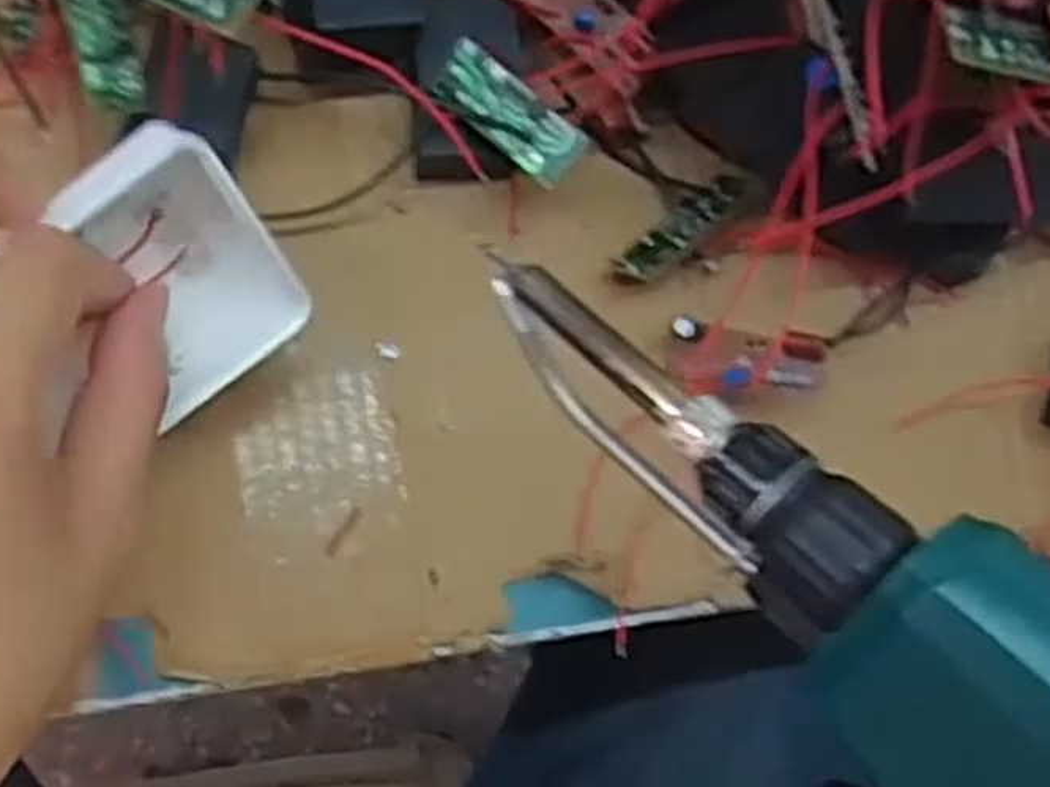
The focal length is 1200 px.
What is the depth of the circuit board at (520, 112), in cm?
31.8
